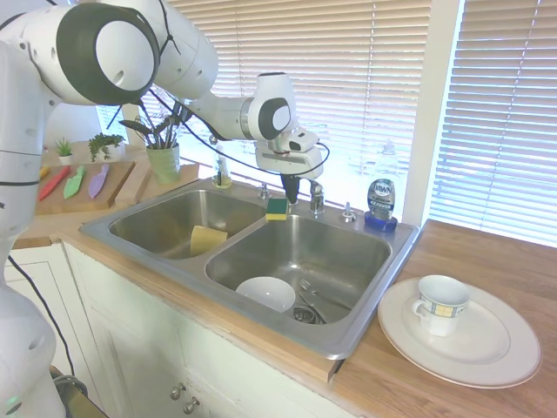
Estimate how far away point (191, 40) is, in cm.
49.1
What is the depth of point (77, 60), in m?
0.33
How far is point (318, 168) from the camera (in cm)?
82.1
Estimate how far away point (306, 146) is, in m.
0.79
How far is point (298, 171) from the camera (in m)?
0.85
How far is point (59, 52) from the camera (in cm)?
33.5
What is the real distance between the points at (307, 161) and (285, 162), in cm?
7.5
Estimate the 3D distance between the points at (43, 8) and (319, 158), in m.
0.58
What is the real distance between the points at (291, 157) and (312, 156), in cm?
6.5
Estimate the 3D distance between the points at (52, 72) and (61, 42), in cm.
4.3
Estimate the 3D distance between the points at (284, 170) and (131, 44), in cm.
55.4
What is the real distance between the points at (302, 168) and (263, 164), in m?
0.13
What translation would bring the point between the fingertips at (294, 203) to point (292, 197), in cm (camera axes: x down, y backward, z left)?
-1.6, 2.5, 0.6
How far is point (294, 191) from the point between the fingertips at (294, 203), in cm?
5.0
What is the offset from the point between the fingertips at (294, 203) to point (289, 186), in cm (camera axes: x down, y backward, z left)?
-4.3, 3.8, 1.6
